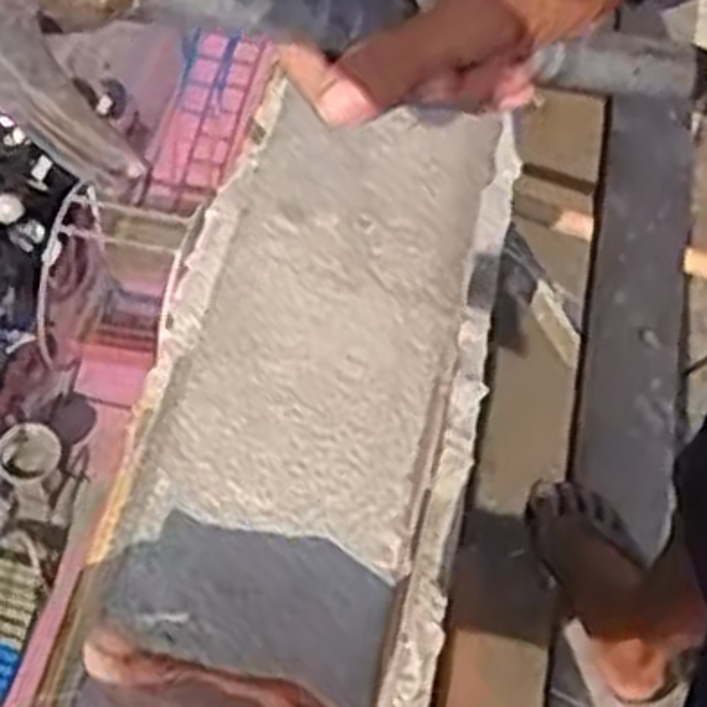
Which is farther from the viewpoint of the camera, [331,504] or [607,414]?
[607,414]

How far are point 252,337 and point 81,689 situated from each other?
0.165 m

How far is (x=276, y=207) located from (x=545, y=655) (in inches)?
34.15

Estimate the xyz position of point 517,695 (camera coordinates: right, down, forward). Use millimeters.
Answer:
(165, 345, 1299)

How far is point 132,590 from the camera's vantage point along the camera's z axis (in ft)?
1.595

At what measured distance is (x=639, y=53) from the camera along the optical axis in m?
0.492

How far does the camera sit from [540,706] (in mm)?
1293

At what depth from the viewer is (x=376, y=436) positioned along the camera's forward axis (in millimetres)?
525

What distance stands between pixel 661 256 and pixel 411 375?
110.8cm

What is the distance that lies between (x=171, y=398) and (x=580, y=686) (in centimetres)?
88.6

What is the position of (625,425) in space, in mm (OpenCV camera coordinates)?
(306, 80, 1437)

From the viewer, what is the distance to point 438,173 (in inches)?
23.45

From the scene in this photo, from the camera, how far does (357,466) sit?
518 mm

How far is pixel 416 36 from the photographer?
41.6cm

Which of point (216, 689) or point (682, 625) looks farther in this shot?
point (682, 625)

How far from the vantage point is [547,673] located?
1.311m

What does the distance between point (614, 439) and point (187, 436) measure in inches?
39.00

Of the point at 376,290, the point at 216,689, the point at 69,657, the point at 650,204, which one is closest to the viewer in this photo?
the point at 216,689

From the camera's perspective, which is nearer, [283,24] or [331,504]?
[283,24]

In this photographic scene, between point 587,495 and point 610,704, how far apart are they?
0.738 feet

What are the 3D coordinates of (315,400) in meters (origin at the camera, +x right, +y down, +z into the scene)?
(-0.016, 0.020, 0.533)

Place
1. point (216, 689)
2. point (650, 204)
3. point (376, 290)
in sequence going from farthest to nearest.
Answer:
point (650, 204) > point (376, 290) > point (216, 689)

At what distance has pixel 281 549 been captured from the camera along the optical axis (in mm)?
499
